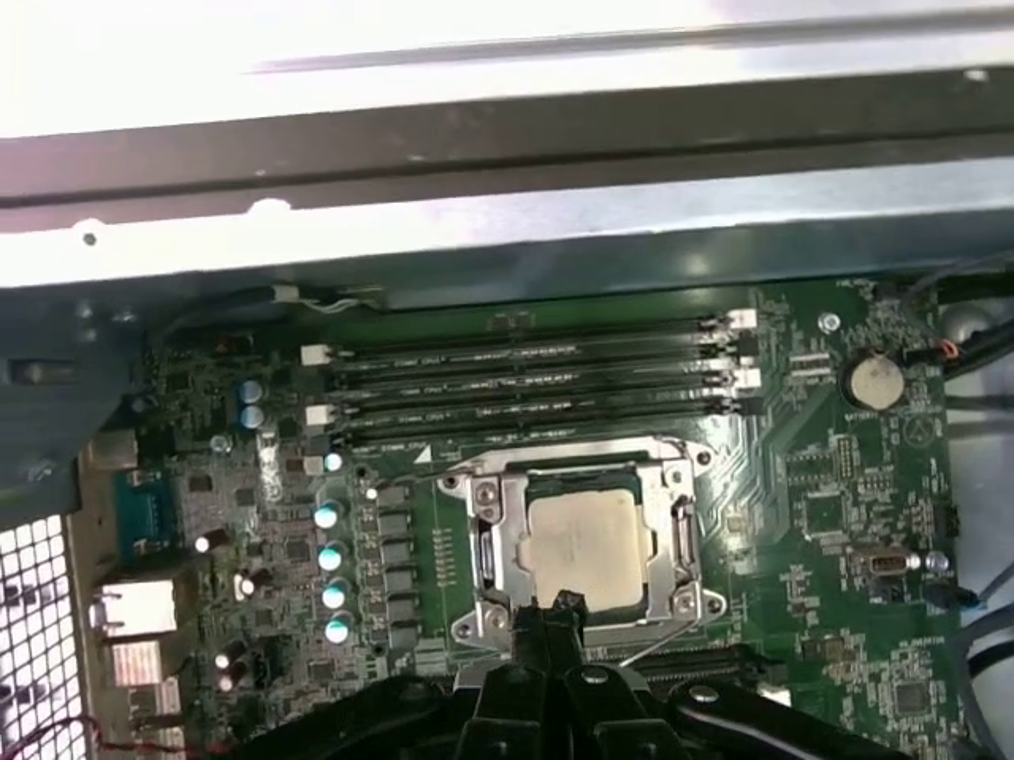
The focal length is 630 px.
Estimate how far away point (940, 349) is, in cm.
22.1
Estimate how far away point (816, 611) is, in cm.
23.9
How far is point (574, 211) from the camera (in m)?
0.082
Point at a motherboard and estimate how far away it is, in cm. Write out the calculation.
Position in the image: (716, 463)
Opposite edges: (120, 531), (955, 517)
Apparent size = sqrt((955 - 120)^2 + (531 - 517)^2) = 835 px
True size: about 30.6 cm
Distance from the camera = focal length * true size / apparent size = 630 * 30.6 / 835 = 23.1 cm
